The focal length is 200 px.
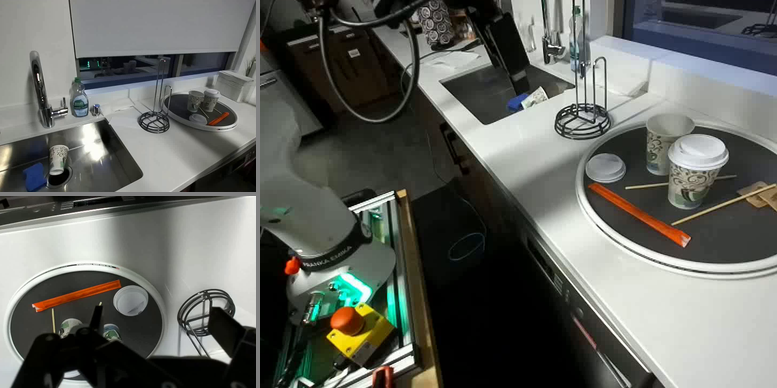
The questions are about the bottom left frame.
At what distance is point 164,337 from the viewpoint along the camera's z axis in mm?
609

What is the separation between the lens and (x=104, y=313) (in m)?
0.52

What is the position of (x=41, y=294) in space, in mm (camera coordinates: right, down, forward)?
(-212, 6, 468)

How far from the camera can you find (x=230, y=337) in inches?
5.19

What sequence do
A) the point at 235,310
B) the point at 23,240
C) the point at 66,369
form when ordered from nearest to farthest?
the point at 66,369
the point at 23,240
the point at 235,310

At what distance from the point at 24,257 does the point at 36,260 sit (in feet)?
0.09

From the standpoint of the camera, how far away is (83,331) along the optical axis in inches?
4.43

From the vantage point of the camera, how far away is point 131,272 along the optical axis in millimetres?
480

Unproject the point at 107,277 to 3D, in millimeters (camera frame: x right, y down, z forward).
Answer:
(-49, -36, 468)

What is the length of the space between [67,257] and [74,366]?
0.37 metres

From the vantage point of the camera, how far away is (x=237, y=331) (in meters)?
0.13

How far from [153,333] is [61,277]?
1.015ft

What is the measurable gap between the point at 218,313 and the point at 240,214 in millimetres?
408

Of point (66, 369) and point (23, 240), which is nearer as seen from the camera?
point (66, 369)

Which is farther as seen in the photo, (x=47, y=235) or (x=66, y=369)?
(x=47, y=235)

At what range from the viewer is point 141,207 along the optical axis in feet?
1.41

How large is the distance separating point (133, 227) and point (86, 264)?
134mm

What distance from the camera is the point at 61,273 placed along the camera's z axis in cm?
44.1

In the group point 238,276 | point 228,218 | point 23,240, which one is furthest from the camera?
point 238,276

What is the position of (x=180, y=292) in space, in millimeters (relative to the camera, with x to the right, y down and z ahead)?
(144, 0, 552)

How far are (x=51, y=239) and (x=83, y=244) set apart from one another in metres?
0.07

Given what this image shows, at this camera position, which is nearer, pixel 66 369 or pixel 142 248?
pixel 66 369

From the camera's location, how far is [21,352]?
0.56 metres
